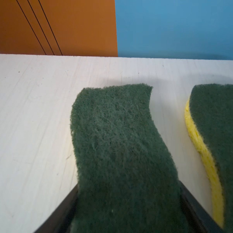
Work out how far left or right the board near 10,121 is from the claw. 11.8 centimeters left.
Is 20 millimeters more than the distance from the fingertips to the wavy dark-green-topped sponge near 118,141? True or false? False.
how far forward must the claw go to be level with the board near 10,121 Estimated 5.1 centimeters.
